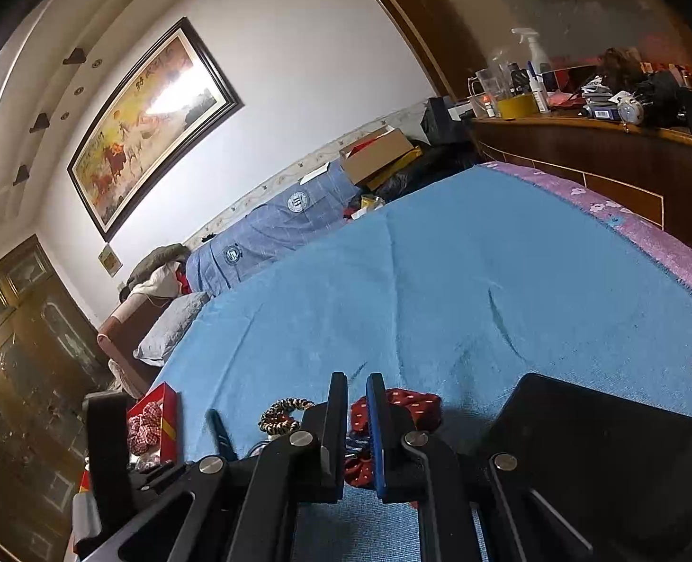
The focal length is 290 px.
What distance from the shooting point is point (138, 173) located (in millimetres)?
1846

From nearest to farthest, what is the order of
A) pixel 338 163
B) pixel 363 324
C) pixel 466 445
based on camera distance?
pixel 466 445
pixel 363 324
pixel 338 163

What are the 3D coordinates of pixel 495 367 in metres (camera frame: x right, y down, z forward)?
(0.114, 0.064, 0.193)

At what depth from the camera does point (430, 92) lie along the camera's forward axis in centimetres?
151.3

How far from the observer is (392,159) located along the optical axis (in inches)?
49.74

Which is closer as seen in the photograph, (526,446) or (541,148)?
(526,446)

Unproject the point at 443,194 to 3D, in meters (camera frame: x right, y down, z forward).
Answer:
(0.196, -0.178, 0.552)

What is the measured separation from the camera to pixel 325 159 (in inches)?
70.28

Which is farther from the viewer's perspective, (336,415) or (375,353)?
(375,353)

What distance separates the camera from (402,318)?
0.302m

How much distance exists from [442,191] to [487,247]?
0.288m

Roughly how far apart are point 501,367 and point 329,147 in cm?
183.0

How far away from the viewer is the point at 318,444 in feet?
0.245

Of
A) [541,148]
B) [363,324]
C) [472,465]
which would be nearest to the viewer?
[472,465]

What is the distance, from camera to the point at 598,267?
20.1 centimetres

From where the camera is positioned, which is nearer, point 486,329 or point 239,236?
point 486,329

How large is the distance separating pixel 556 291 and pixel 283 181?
190.1 cm

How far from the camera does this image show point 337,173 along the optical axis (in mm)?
1618

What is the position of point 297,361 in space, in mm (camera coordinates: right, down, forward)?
(-58, 95, 333)

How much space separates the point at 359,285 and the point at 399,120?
1.620 metres

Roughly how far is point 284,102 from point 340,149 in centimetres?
51.3

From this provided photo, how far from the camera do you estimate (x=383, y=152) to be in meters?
1.264

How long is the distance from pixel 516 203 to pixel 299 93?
1.730 m
